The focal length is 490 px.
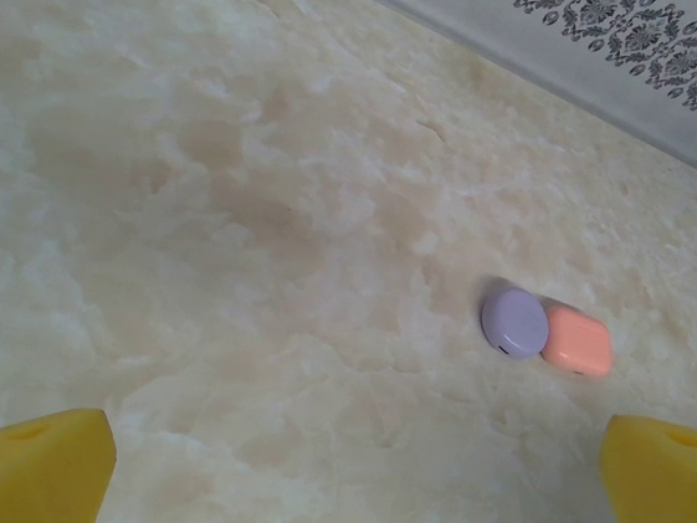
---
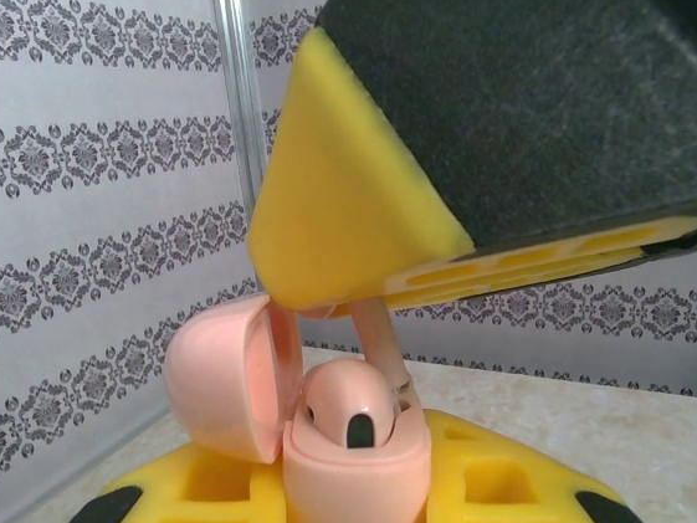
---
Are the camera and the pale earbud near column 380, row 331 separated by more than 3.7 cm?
yes
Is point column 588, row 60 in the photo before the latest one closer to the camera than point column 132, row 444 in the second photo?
yes
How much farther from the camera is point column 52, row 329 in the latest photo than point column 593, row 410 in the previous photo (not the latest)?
18.9 cm
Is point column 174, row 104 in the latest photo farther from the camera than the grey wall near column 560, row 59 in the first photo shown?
yes
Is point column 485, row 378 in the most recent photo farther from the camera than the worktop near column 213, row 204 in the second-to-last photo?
yes
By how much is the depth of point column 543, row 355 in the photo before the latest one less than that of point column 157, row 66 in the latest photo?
30.9 cm
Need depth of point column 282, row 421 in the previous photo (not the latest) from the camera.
25.3 cm
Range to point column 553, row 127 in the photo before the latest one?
46.4 cm
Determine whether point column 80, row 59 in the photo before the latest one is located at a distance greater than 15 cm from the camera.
yes
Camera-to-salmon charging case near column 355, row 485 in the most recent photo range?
5.8 cm
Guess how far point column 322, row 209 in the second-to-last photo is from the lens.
31.3 cm
